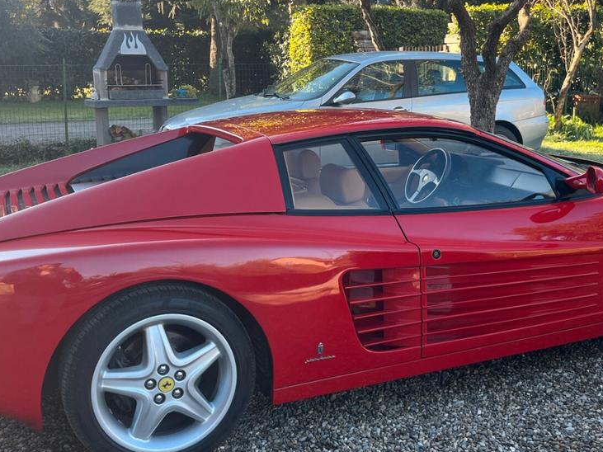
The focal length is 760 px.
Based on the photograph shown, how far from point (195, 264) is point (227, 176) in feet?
1.46

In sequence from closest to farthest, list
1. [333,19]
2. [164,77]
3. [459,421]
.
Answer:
[459,421] → [164,77] → [333,19]

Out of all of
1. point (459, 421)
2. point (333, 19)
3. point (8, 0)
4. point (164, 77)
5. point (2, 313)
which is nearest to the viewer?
point (2, 313)

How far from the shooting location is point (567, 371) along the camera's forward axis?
12.1ft

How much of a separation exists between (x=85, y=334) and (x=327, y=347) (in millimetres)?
934

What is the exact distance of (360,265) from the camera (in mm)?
3084

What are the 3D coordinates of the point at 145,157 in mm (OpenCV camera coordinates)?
(-809, -355, 4043)

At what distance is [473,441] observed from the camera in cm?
306

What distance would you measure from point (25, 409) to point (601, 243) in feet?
8.52

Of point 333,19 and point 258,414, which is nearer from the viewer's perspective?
point 258,414

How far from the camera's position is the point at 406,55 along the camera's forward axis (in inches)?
359

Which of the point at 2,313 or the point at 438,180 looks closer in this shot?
the point at 2,313

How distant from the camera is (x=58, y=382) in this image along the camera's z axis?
9.25 ft

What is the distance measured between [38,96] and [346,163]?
989cm

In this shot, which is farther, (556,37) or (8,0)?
(8,0)

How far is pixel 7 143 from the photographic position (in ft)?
37.1

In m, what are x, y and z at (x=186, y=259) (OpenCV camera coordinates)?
(-0.42, 0.12, 2.82)

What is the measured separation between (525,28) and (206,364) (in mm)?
7203

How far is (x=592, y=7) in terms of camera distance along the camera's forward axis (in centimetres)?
1479

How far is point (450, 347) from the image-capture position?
3305mm

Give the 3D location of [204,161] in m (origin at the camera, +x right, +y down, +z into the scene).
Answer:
(-0.39, -0.26, 3.12)

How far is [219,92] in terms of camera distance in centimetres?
1437

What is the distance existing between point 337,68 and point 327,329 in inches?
257
